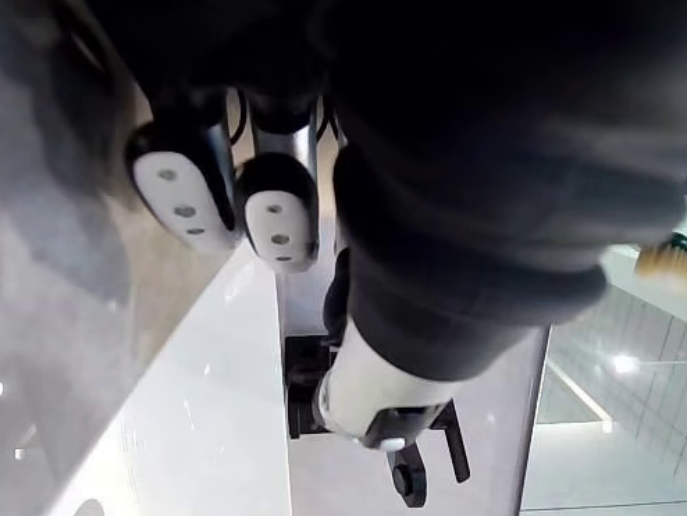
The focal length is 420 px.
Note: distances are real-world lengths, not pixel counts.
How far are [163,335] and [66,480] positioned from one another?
48 mm

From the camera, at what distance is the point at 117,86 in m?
0.09

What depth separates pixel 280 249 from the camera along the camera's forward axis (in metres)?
0.12

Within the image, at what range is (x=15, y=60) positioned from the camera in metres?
0.07

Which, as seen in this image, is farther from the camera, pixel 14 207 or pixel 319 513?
pixel 319 513

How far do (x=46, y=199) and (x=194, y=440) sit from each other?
309mm

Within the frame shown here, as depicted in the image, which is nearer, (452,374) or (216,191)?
(452,374)

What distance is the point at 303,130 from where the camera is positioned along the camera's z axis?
4.12 inches

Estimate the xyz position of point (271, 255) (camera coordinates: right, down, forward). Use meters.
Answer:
(-0.020, 0.000, 0.118)

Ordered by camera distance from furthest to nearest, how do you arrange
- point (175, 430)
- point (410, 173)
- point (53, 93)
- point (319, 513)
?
point (319, 513) → point (175, 430) → point (53, 93) → point (410, 173)

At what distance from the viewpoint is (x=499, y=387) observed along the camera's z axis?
1.633 feet

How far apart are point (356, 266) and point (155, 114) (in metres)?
0.05

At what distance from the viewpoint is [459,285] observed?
0.06m

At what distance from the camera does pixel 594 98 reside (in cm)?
4.6

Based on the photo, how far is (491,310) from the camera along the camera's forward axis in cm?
6.2

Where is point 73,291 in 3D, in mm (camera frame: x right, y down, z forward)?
(-55, 7, 86)

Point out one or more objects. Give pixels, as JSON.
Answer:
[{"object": "toothbrush", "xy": [673, 259]}]

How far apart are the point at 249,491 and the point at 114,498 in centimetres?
11.6
